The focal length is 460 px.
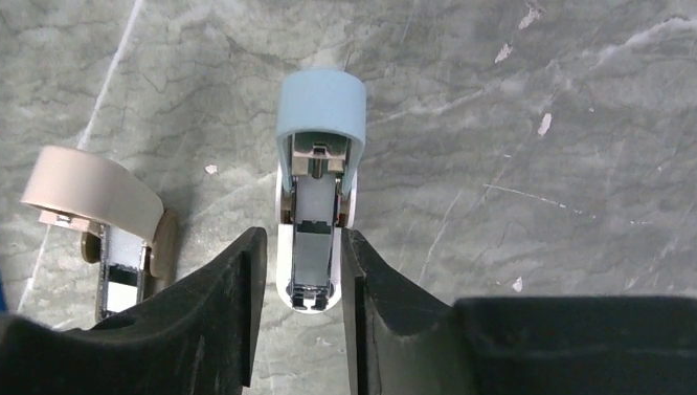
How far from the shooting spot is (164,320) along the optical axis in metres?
0.074

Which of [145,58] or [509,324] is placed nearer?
[509,324]

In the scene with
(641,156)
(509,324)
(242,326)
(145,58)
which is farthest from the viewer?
(641,156)

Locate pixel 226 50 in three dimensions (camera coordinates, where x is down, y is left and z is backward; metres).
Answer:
(-0.054, 0.045, -0.163)

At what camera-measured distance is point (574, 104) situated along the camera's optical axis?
17.5 centimetres

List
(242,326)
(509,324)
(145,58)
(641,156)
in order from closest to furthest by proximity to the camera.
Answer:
(509,324), (242,326), (145,58), (641,156)

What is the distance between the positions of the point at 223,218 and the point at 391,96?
0.082 meters

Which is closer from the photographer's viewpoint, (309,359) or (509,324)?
(509,324)

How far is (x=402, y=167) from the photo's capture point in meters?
0.179

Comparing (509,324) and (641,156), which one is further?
(641,156)

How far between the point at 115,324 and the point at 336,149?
0.209 ft

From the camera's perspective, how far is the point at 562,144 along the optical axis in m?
0.180

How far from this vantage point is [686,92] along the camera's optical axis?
176 millimetres

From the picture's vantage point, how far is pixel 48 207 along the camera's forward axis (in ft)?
0.341

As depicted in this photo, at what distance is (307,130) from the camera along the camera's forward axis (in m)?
0.103

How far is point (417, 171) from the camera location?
18.0 centimetres

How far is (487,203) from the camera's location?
18.5cm

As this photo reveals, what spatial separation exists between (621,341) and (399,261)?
6.20 inches

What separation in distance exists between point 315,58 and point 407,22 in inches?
1.40

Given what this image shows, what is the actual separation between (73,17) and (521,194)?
183 millimetres

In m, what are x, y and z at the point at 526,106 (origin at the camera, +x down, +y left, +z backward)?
(-0.035, -0.067, -0.175)

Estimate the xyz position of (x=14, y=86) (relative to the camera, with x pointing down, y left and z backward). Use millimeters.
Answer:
(-42, 127, -162)

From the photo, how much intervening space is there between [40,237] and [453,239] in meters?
0.170
